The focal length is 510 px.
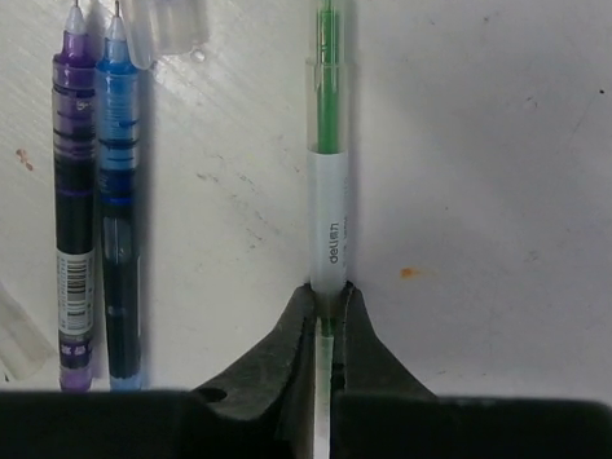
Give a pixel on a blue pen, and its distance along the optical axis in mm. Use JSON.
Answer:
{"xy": [115, 201], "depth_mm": 133}

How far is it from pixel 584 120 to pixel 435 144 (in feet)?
0.116

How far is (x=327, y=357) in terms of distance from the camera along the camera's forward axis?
0.311ft

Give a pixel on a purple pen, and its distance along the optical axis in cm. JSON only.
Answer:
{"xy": [74, 201], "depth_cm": 13.5}

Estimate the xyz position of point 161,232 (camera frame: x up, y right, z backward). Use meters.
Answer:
(-0.001, -0.040, -0.145)

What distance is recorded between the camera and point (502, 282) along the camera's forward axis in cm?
14.0

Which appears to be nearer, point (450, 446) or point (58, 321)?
point (450, 446)

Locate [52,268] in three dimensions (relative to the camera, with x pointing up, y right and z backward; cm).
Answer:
(-1.2, -7.4, -15.6)

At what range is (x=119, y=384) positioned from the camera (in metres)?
0.169

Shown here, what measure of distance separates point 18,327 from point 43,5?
0.101m

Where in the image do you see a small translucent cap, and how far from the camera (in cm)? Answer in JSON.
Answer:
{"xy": [5, 323], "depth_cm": 16.9}

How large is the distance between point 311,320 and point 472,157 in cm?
5.6

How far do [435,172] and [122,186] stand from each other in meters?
0.079

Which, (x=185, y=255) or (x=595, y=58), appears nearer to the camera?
(x=595, y=58)

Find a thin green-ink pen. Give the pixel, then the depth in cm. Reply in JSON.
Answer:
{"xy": [327, 123], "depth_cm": 12.0}

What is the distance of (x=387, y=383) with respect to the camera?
0.266 feet

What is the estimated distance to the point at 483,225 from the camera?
132 mm

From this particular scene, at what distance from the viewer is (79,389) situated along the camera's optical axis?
0.176m

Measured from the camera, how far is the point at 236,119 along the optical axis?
0.126 meters

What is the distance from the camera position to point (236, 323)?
158mm

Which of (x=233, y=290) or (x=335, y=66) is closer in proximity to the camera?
(x=335, y=66)
